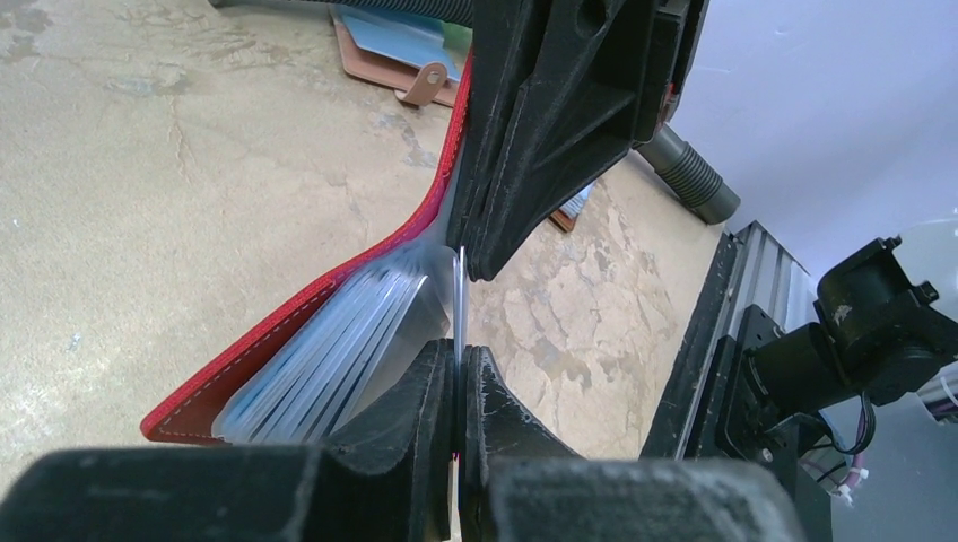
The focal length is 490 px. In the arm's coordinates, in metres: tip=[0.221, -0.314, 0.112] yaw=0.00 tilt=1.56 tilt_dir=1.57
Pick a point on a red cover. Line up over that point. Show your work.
Red cover: pixel (177, 422)
Spot straight below the gripper: (358, 463)
Error right in the picture ≈ -0.066 m
Error up in the picture ≈ -0.034 m, ignoring height (the point only appears above the landing spot because of the viewpoint)
Picture right, in the arm's axes = (cos(yaw), sin(yaw)) = (cos(0.00), sin(0.00)) = (1.000, 0.000)
Picture up, in the arm's axes = (-sin(yaw), cos(yaw)) = (0.000, 1.000)
Move = error right · picture right + error up · picture up = -0.066 · (1.000, 0.000) + (-0.034) · (0.000, 1.000) = (-0.066, -0.034) m
New position = tip + move = (0.221, -0.314) + (-0.066, -0.034) = (0.155, -0.348) m
Distance to move = √((-0.066)² + (-0.034)²) = 0.074 m
Lined up already (within 0.02 m)? 0.074 ≥ 0.02, so no
